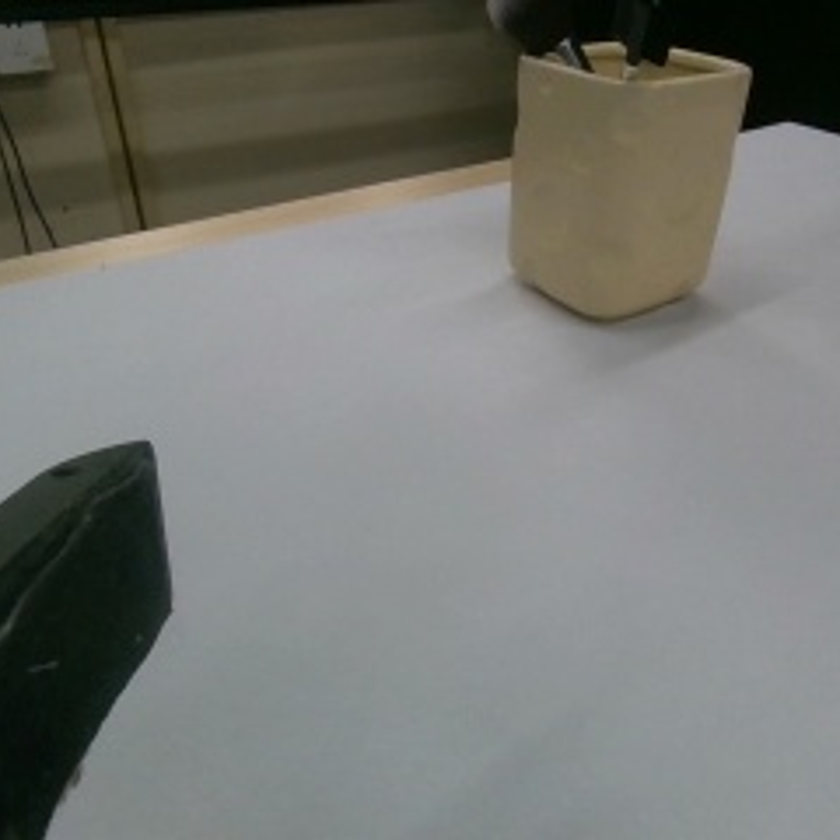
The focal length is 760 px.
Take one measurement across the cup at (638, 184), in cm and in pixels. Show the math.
Actual size: about 9.8 cm
Edge pixels: (512, 172), (725, 193)
Apparent size = sqrt((725 - 512)^2 + (193 - 172)^2) = 214 px
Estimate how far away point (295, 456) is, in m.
0.28
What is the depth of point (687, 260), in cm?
36.2
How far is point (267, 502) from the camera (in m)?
0.26
